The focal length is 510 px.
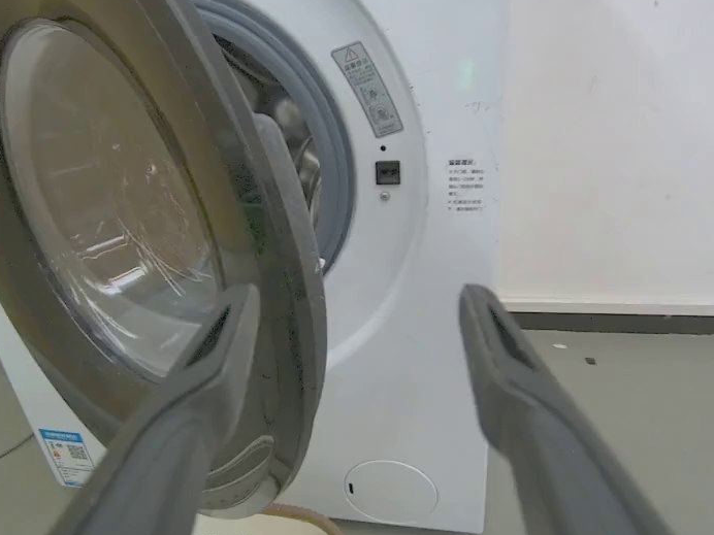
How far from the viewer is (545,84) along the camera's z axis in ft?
2.786

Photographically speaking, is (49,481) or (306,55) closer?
(306,55)

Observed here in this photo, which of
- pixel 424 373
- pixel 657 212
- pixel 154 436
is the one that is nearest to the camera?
pixel 154 436

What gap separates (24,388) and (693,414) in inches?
39.37

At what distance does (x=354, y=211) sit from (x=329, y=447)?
0.291m

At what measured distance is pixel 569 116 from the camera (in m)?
0.864

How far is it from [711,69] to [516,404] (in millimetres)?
958

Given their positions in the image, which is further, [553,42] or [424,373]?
[553,42]

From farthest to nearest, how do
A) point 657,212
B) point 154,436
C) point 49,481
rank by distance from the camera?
1. point 657,212
2. point 49,481
3. point 154,436

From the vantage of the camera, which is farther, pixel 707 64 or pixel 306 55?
pixel 707 64

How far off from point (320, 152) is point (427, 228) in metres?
0.119

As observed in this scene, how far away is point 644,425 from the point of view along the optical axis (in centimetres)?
79.8

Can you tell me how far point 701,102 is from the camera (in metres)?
0.820

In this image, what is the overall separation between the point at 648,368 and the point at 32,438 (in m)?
1.118

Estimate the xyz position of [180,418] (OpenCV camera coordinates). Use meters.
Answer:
(-0.028, 0.024, 0.079)

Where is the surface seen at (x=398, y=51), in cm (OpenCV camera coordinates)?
(3.2, -16.8, 39.5)

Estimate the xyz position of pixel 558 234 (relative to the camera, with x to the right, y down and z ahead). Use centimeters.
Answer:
(37.7, -6.0, 95.0)

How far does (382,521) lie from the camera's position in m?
0.637

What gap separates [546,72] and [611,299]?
0.450m

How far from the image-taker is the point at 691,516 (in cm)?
64.8

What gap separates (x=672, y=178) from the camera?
874mm

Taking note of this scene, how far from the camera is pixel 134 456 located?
0.070m

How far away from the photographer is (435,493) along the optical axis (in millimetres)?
597
